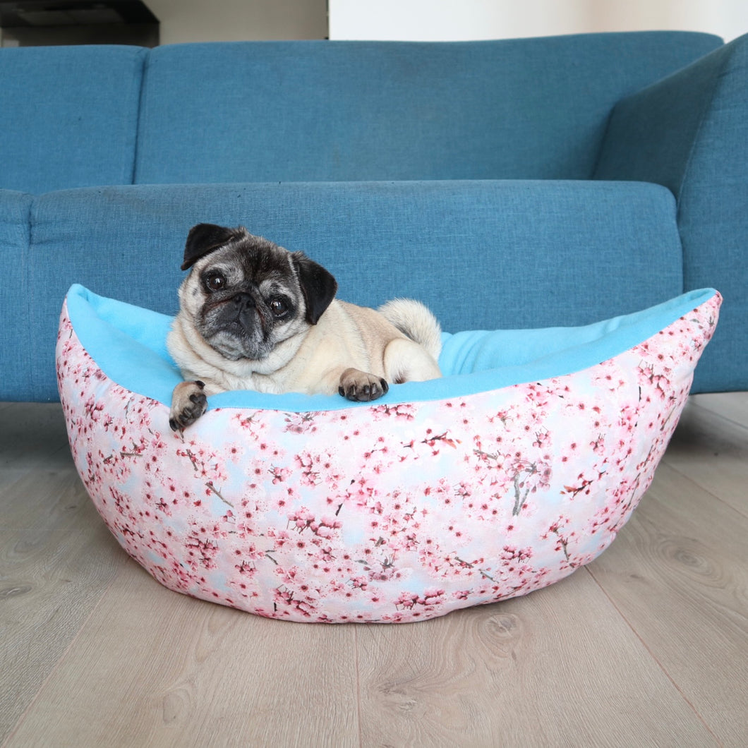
Relative to the camera, the sofa cushion at (x=375, y=248) sits at a depth of 146.0 centimetres.
Relative to the camera, the spot at pixel (x=208, y=629) sits at a depth of 106.7 centimetres.
Relative to the camera, the pug dog at (x=286, y=327) sits at a depth of 124.4 centimetres.
